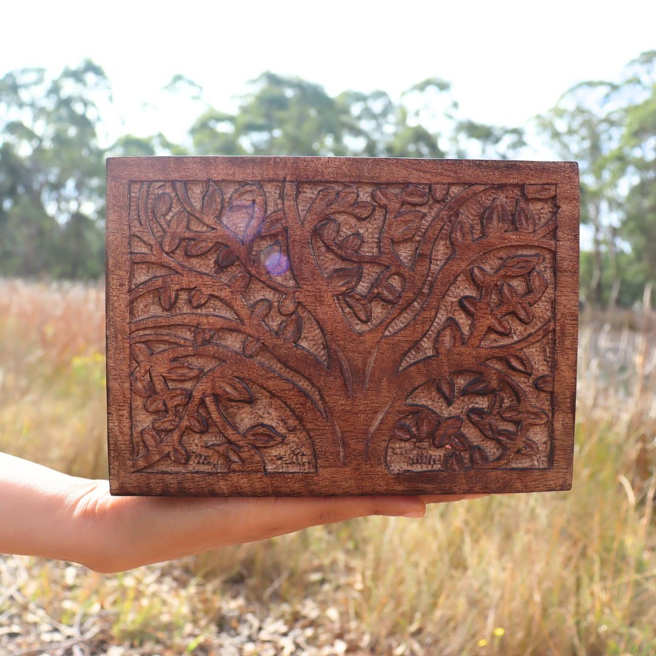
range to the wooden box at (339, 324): 16 inches.
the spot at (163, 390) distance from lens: 16 inches.
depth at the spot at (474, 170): 16 inches.
